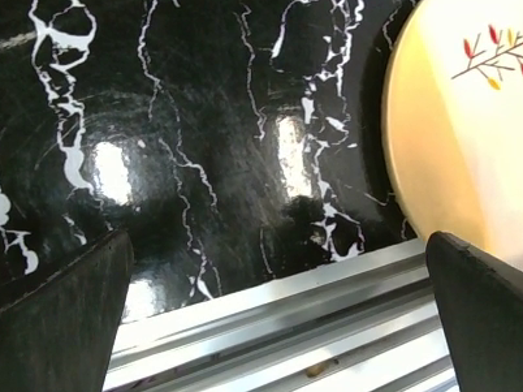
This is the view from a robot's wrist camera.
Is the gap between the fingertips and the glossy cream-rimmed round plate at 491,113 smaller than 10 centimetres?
No
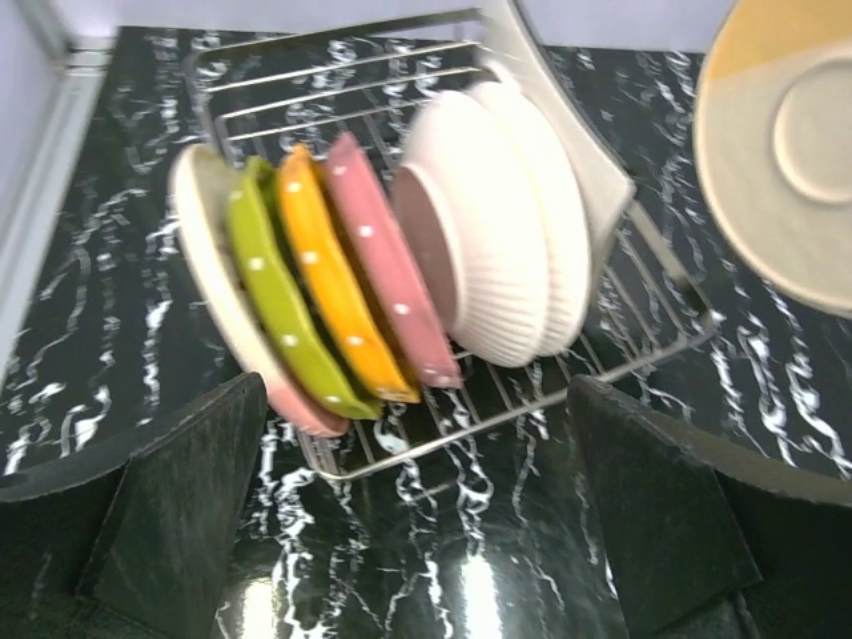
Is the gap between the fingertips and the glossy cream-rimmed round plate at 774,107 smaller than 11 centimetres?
No
